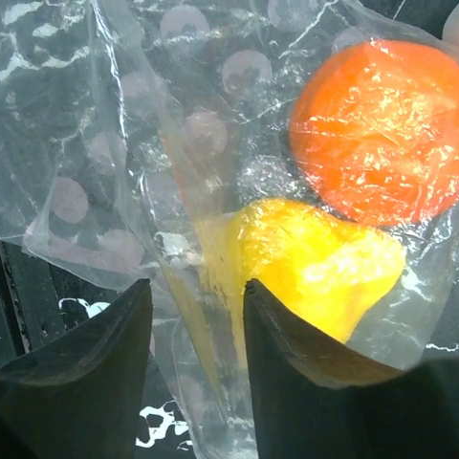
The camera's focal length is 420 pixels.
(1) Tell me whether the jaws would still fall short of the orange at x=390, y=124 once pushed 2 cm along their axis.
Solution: Yes
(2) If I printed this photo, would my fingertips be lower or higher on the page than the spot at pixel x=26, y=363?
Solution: Higher
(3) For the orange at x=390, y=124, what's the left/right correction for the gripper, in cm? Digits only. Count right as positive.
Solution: 7.4
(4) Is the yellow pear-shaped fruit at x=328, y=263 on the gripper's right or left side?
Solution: right
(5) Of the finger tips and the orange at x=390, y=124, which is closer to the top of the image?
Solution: The orange at x=390, y=124
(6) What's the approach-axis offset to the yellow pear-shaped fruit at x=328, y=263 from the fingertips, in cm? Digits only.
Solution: 1.6
